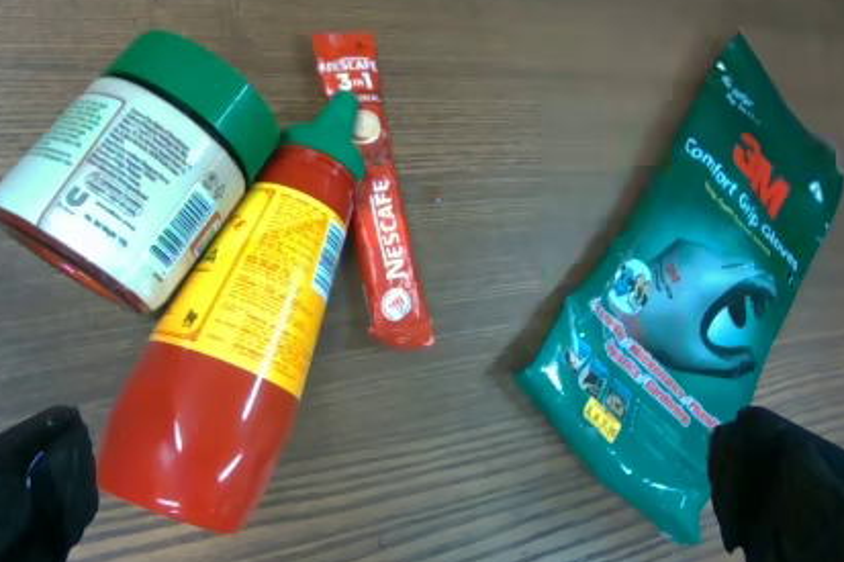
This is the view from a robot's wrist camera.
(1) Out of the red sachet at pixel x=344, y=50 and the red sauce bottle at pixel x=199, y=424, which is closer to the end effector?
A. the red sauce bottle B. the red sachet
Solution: A
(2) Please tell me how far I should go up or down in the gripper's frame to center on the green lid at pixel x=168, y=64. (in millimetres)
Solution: Up: 17 mm.
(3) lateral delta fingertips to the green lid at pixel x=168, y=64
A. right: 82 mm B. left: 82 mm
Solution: B
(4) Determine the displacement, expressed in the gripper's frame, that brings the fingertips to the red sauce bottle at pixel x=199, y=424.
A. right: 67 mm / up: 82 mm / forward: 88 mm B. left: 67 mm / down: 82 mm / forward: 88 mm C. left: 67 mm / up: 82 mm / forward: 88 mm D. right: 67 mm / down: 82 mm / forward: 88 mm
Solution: B
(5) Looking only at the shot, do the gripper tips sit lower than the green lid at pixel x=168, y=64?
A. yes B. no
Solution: A
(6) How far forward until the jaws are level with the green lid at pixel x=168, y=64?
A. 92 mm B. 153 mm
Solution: B
